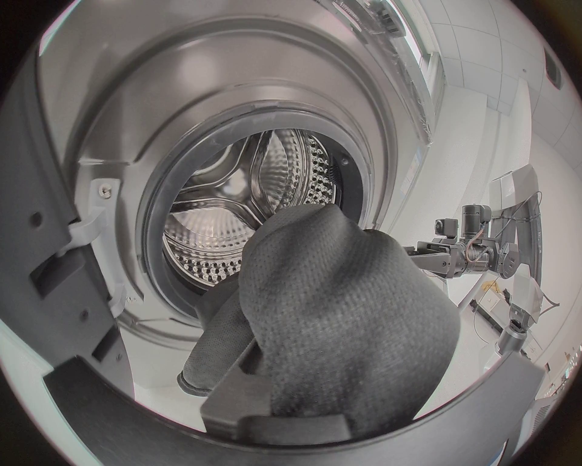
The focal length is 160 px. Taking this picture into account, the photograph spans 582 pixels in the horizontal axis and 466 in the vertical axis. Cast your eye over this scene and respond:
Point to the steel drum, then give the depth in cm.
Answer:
(224, 211), 42.3 cm

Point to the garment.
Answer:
(340,315)

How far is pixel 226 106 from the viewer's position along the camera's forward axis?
86 mm

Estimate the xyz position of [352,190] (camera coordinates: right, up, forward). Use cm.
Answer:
(9.9, 6.8, 23.7)

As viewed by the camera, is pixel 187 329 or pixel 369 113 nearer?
pixel 369 113

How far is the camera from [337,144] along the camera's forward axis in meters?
0.154

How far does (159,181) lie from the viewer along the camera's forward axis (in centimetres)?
8.6

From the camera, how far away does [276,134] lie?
0.403 metres

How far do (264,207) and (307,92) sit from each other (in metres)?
0.390

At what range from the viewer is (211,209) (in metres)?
0.400

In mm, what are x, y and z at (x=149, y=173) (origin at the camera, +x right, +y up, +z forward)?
(-96, 40, 81)

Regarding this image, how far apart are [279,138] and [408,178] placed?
0.355 m

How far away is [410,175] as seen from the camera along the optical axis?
0.280 metres

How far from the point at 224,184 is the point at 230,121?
0.313m

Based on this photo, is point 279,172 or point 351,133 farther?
point 279,172

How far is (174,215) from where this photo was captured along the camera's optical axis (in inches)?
14.10

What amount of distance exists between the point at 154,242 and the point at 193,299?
0.403 ft

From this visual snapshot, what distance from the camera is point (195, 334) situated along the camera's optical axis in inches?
7.60

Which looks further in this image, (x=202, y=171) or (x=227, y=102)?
(x=202, y=171)
